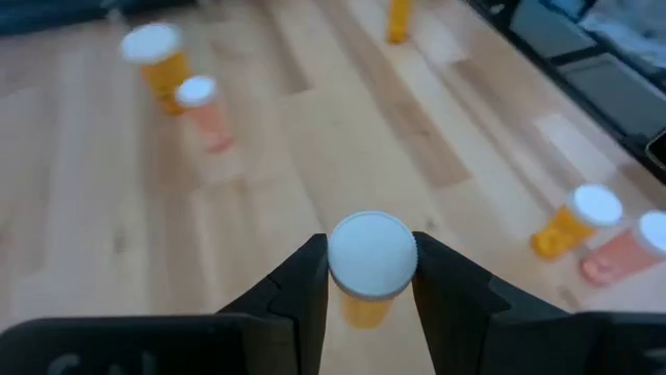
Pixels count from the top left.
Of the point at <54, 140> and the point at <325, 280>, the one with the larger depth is the point at <54, 140>.
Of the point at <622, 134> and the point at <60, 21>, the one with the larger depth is the point at <60, 21>.
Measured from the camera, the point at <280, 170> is 285 mm away.
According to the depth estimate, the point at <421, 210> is 263 mm from the camera.
